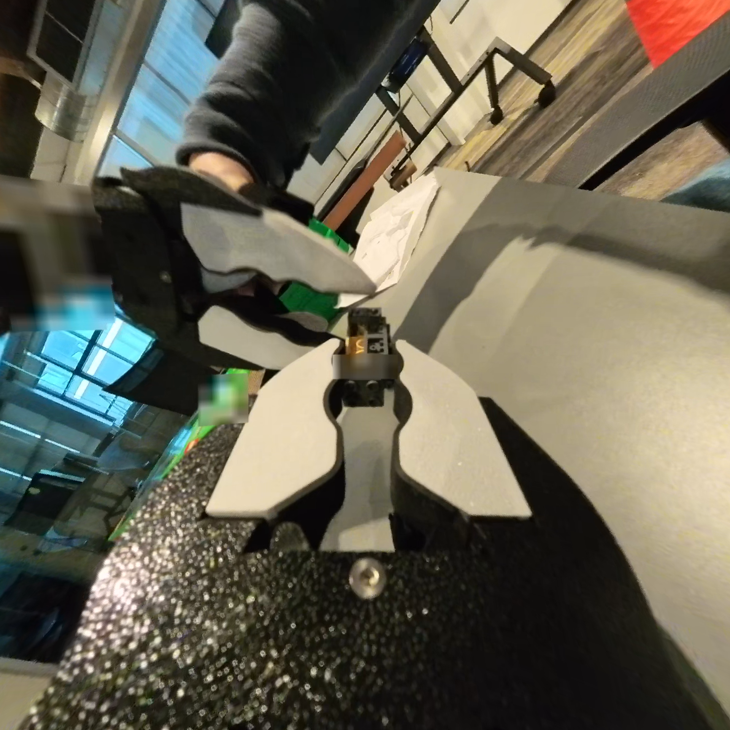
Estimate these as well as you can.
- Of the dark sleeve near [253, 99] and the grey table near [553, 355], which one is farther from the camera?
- the dark sleeve
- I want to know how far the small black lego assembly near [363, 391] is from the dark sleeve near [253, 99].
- 0.212 meters
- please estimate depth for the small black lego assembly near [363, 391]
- 0.115 meters
